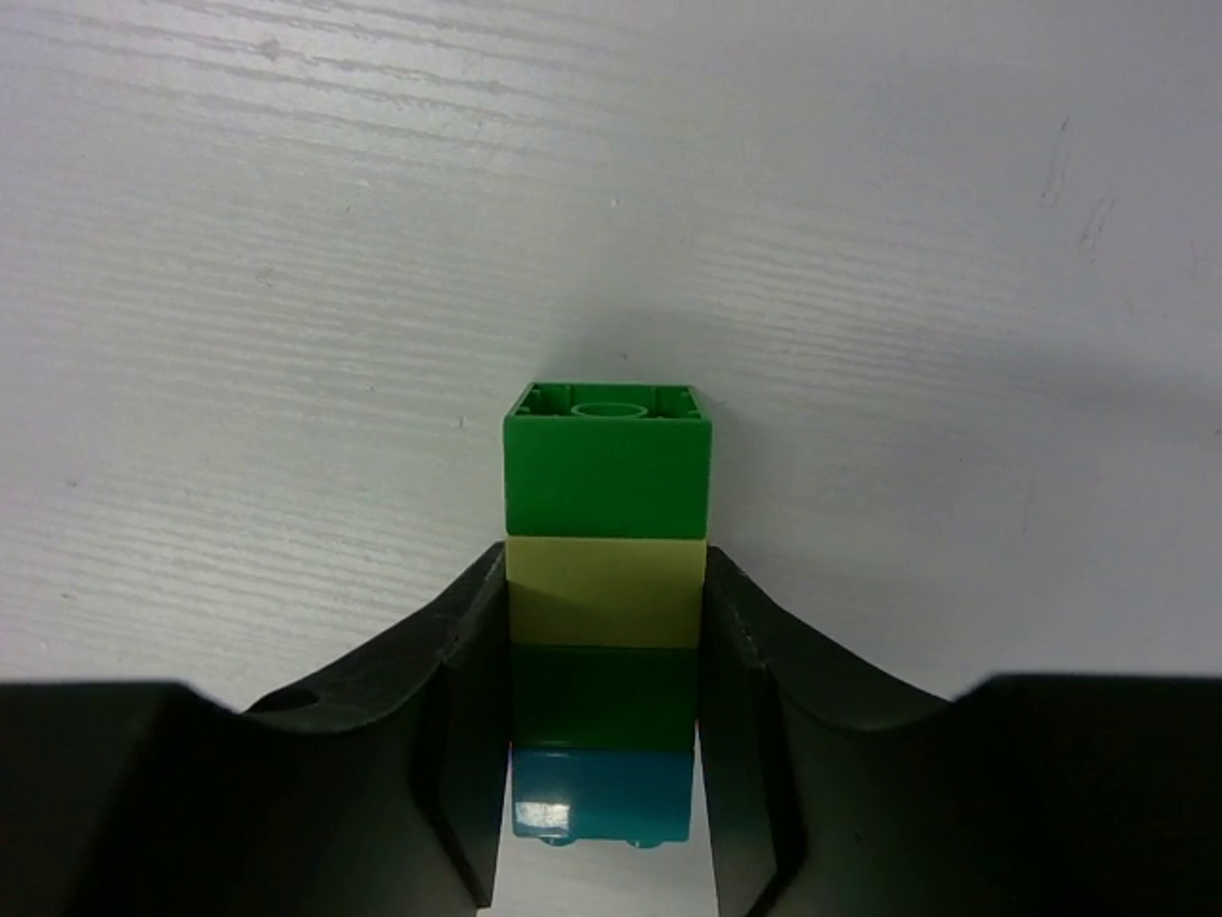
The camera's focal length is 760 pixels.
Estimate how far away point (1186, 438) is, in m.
0.143
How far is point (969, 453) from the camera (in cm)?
14.5
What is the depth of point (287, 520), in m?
0.152
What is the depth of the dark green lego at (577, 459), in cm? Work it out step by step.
True size ~ 3.1 cm
Endpoints: (504, 458), (708, 463)
Size in the image = sqrt((708 - 504)**2 + (463 - 458)**2) = 204 px
Depth = focal length * true size / size in the image = 760 * 3.1 / 204 = 11.5 cm
